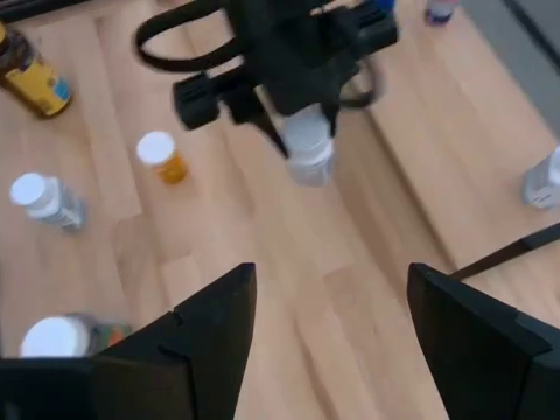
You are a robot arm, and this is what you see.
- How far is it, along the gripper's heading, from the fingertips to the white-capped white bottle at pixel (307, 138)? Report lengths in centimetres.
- around 24.7 cm
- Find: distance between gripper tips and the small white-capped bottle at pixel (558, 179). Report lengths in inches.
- around 15.0 in
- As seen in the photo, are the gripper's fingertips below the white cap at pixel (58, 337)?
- no
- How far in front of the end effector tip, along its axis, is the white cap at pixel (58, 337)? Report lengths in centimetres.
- around 17.7 cm
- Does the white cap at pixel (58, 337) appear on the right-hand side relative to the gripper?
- no
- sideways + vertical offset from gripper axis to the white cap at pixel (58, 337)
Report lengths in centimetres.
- 22.5 cm left / 16.5 cm down
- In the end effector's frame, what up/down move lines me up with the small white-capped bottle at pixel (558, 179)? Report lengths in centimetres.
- 4.8 cm down
